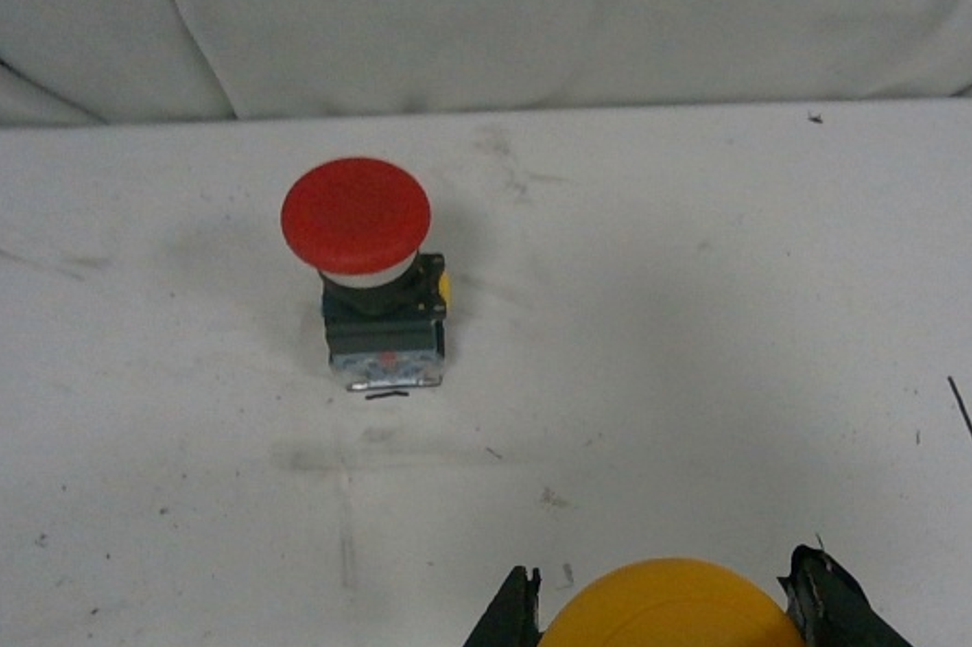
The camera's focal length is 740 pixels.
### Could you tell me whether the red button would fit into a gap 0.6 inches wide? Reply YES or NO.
NO

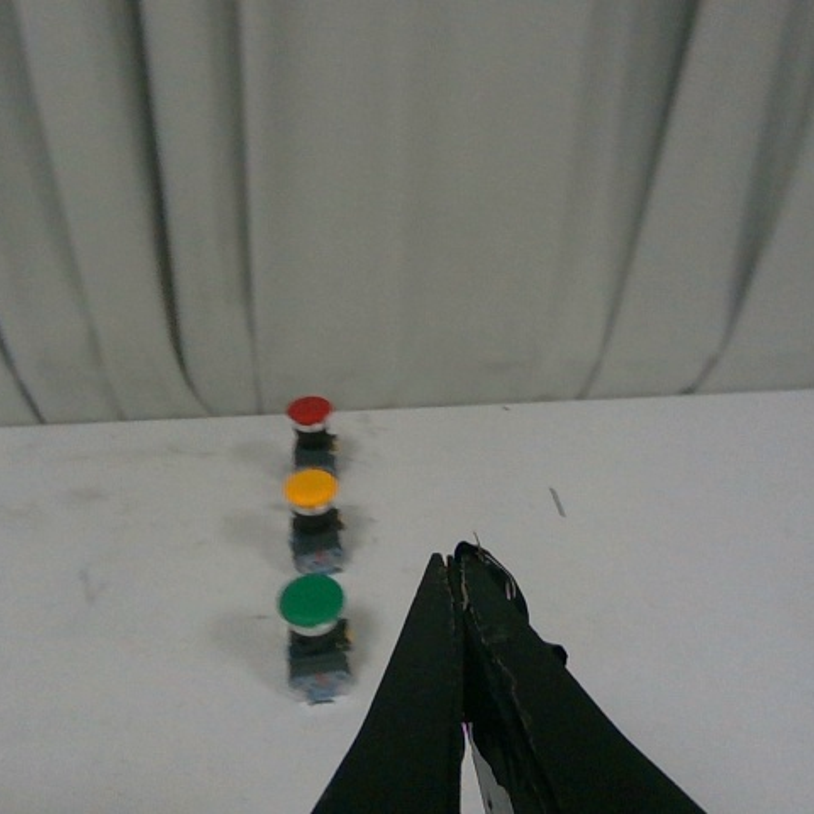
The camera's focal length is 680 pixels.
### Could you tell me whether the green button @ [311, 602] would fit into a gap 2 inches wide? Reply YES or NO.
YES

